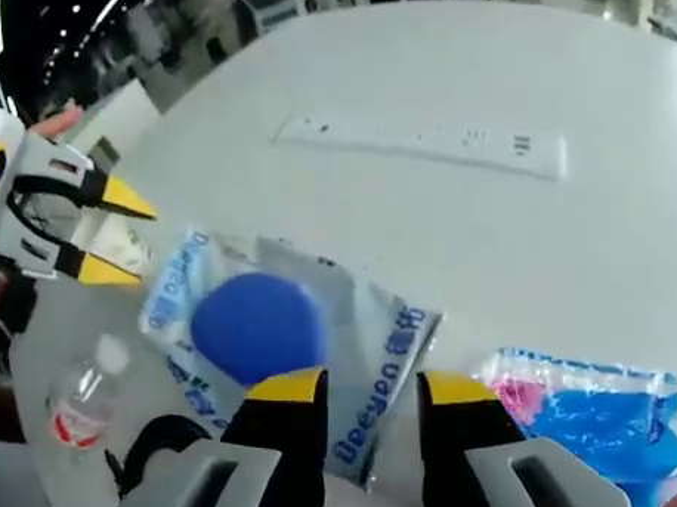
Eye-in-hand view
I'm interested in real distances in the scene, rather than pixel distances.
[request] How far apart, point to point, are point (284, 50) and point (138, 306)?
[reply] 56.3 cm.
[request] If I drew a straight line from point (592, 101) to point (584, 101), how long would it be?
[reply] 1.0 cm.
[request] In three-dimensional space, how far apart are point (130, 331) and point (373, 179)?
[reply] 26.4 cm.
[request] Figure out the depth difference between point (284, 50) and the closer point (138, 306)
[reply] 29.4 cm.
